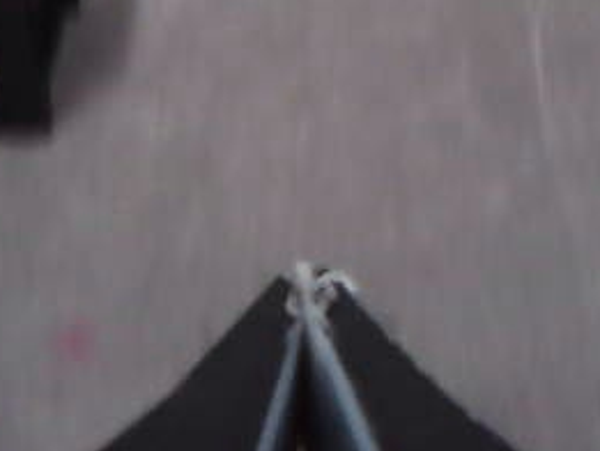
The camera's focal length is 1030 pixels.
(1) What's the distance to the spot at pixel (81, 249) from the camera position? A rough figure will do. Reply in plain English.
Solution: In this image, the depth of the spot at pixel (81, 249) is roughly 0.34 m.
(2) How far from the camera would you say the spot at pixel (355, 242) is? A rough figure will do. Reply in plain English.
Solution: The camera sees the spot at pixel (355, 242) at a depth of 0.34 m.
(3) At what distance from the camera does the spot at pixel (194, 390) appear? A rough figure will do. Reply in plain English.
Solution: The spot at pixel (194, 390) has a depth from the camera of 0.10 m.
